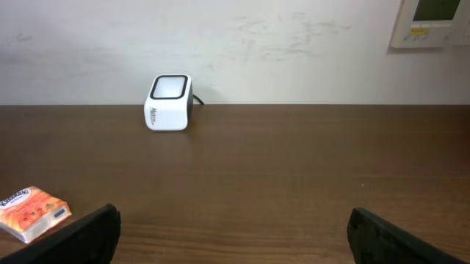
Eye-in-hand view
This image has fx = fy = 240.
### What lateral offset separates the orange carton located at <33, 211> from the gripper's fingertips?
9.6 in left.

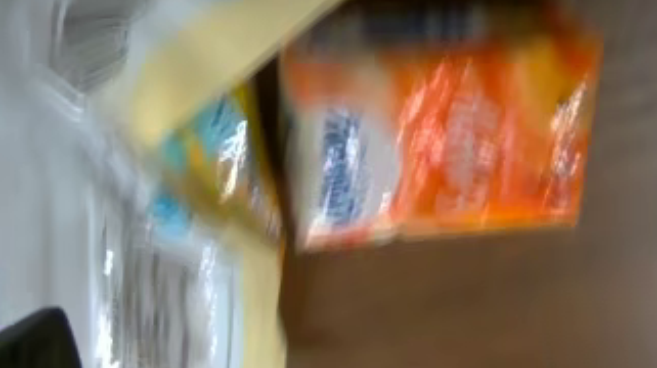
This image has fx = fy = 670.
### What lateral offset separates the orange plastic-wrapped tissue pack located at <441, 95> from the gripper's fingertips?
0.3 in right.

